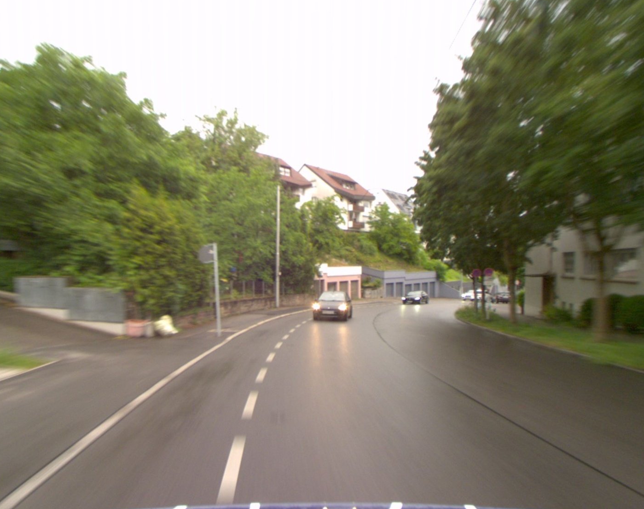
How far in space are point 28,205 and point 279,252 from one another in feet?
54.7

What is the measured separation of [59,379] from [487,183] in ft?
39.1

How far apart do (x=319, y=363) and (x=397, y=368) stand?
1673 mm

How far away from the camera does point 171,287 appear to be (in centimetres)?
1388

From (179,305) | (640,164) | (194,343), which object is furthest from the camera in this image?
(179,305)

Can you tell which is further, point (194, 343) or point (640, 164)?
point (194, 343)

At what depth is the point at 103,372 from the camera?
7274 millimetres

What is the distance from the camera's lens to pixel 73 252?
13.0 meters

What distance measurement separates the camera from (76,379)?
6.68 m

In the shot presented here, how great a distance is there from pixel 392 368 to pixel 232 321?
11.1 metres

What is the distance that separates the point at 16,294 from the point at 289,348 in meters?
10.9

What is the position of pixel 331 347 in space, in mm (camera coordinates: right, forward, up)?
(177, 11762, -2621)

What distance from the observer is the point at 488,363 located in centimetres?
1021

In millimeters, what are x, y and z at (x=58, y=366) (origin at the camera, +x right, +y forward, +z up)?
(-5312, 7540, -2237)

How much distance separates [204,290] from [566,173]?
41.0ft

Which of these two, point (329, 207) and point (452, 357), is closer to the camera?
point (452, 357)

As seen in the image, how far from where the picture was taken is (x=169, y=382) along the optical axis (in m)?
6.92

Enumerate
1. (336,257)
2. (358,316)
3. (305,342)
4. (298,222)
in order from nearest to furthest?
(305,342) < (358,316) < (298,222) < (336,257)

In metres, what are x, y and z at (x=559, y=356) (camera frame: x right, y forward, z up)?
(6.14, 12.08, -2.78)

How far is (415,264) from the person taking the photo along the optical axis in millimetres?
75755

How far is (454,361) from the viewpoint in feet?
33.1

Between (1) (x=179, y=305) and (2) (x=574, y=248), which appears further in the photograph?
(2) (x=574, y=248)

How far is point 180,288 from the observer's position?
13.8 m
